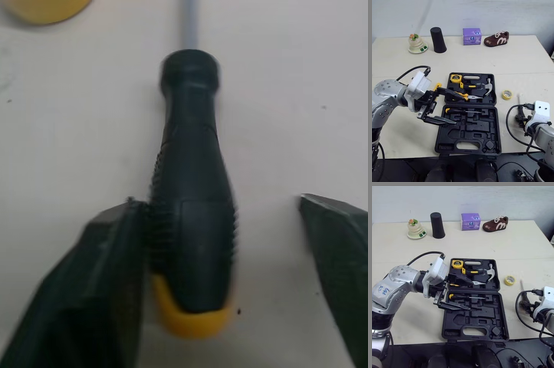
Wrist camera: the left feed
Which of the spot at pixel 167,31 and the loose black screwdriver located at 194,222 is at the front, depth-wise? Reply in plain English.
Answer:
The loose black screwdriver located at 194,222 is closest.
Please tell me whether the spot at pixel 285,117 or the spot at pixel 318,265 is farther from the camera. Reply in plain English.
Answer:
The spot at pixel 285,117, by depth.
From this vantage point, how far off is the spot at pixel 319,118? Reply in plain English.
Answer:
Roughly 4.4 inches from the viewpoint.
